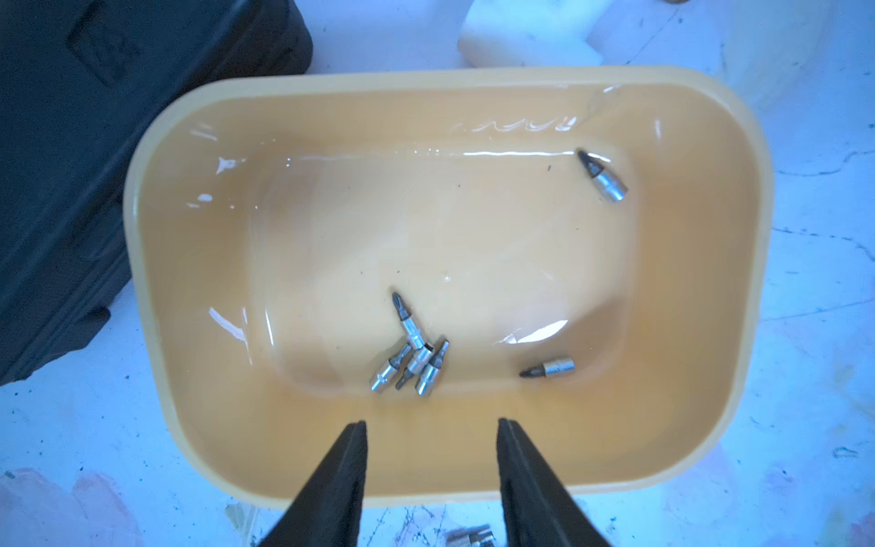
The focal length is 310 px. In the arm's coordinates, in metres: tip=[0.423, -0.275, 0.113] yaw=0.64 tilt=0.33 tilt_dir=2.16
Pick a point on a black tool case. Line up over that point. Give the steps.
Black tool case: pixel (98, 61)
Going straight down, the gripper lands at: (429, 331)
Error right in the image ≈ -0.114 m
Error up in the image ≈ 0.115 m
Image right, in the arm's axes = (cos(yaw), sin(yaw)) = (cos(0.64), sin(0.64)) = (0.802, 0.597)
Image up, in the arm's axes = (-sin(yaw), cos(yaw)) = (-0.597, 0.802)
Move = error right · image right + error up · image up = -0.114 · (0.802, 0.597) + 0.115 · (-0.597, 0.802) = (-0.160, 0.024) m
Target = tip + move = (0.423, -0.275) + (-0.160, 0.024) = (0.263, -0.251) m
Length of the move = √((-0.160)² + 0.024²) = 0.162 m
Lined up before moving (within 0.02 m)? 0.162 ≥ 0.02, so no
